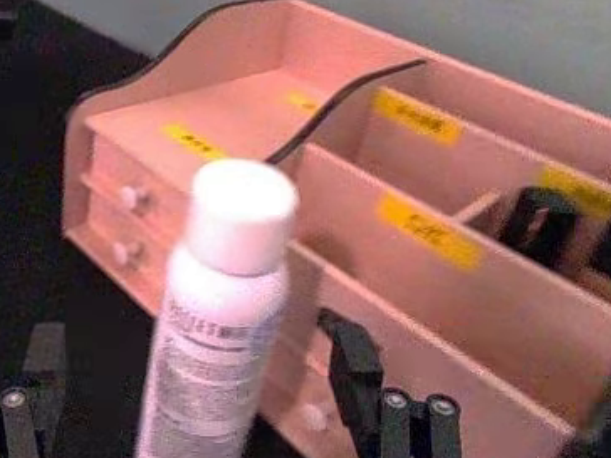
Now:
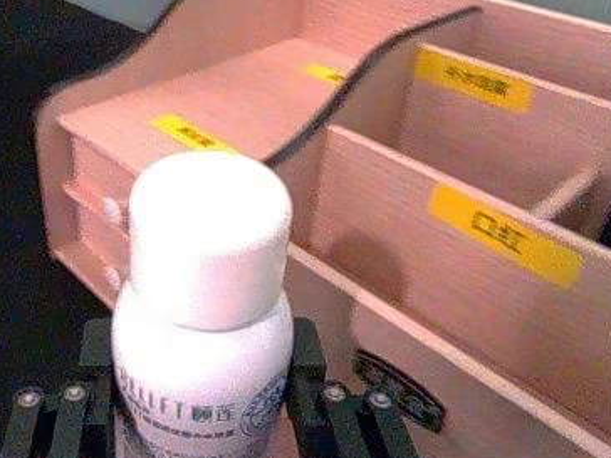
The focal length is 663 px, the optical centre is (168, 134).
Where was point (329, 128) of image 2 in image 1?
[306, 146]
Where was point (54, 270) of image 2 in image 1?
[66, 246]
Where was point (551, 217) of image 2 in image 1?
[465, 221]
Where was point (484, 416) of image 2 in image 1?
[407, 349]
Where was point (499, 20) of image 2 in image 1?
[440, 73]
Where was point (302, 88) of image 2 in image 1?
[283, 112]
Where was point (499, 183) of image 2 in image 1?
[430, 198]
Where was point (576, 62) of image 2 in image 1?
[493, 110]
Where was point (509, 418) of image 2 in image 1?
[424, 349]
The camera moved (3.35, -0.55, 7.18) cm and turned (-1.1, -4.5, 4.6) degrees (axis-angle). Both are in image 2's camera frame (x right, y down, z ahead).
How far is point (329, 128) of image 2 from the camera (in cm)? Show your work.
Same point in image 1: (306, 146)
Lens distortion: small
Corrected for the turn = (306, 146) rotated by (1.1, 4.5, -4.6) degrees = (361, 120)
Parallax in x = 361 - 329 = 32 px
Pixels from centre = 361 - 168 = 193 px
Depth = (focal length · move right - pixels from centre · move ahead) / parallax = (663 · 3.35 - 193 · 7.18) / 32 = (2221.05 - 1385.74) / 32 = 835.31 / 32 = 26.1 cm
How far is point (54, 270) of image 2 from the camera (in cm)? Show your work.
Same point in image 1: (66, 246)
Lens distortion: small
Corrected for the turn = (66, 246) rotated by (1.1, 4.5, -4.6) degrees = (128, 238)
Parallax in x = 128 - 54 = 74 px
Pixels from centre = 128 - 168 = -40 px
Depth = (focal length · move right - pixels from centre · move ahead) / parallax = (663 · 3.35 - (-40) · 7.18) / 74 = (2221.05 - (-287.2)) / 74 = 2508.25 / 74 = 33.9 cm
